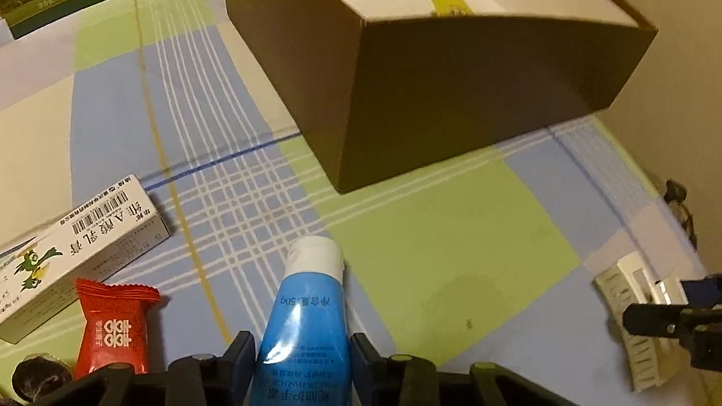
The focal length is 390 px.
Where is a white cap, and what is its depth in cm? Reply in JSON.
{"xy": [312, 254], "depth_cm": 17.2}
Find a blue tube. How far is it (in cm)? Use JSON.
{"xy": [300, 396], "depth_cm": 13.2}
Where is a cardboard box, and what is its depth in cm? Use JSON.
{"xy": [120, 224], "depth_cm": 19.4}
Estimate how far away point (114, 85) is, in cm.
28.2
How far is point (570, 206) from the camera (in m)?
0.237
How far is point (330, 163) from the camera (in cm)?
22.8
